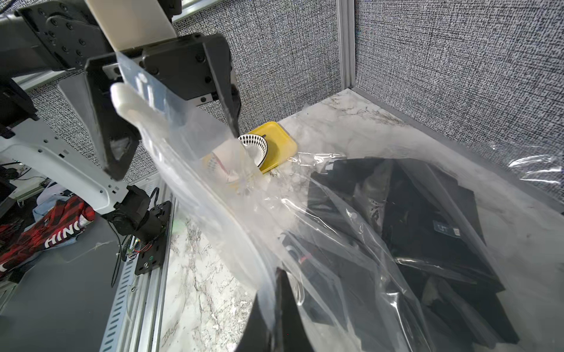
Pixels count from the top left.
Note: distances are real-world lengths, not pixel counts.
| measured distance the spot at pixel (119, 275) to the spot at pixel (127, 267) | 23 mm |
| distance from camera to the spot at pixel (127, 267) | 505 mm |
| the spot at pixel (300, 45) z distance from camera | 683 mm |
